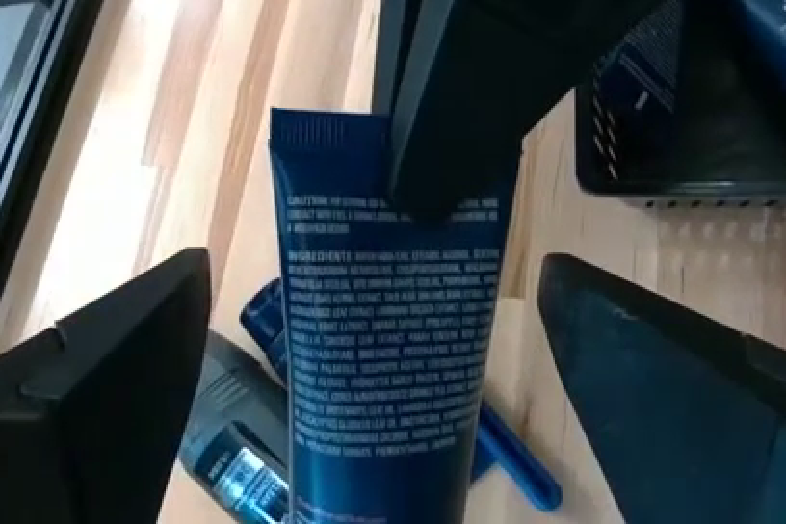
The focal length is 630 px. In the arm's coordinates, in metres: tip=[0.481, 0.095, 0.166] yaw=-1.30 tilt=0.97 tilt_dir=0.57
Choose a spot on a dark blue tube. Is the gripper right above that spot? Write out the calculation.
Dark blue tube: pixel (393, 334)
Going straight down, the gripper lands at: (377, 290)
Offset right in the picture ~ 0.004 m
Offset up in the picture ~ -0.009 m
Picture right, in the arm's axes = (cos(yaw), sin(yaw)) = (cos(-1.30), sin(-1.30)) = (0.267, -0.964)
Picture up, in the arm's axes = (-sin(yaw), cos(yaw)) = (0.964, 0.267)
Move = offset right * picture right + offset up * picture up = 0.004 * (0.267, -0.964) + (-0.009) * (0.964, 0.267) = (-0.008, -0.006) m
Goal = tip + move = (0.481, 0.095) + (-0.008, -0.006) = (0.473, 0.089) m
Length of the move = sqrt((-0.008)**2 + (-0.006)**2) = 0.010 m
Lined up (within 0.02 m)? 0.010 < 0.02, so yes
